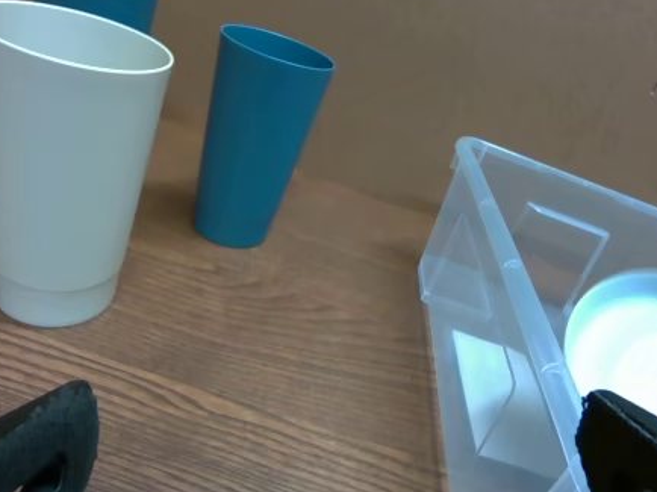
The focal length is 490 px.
What's the grasp width for the blue cup at 271,79 (meters)?
Answer:
0.07 m
Figure out the length of the blue cup at 271,79. Report lengths in meters.
Answer:
0.18 m
What is the distance between the blue cup at 271,79 and the container at 538,232, measured point to point (meters)?
Answer:
0.30 m
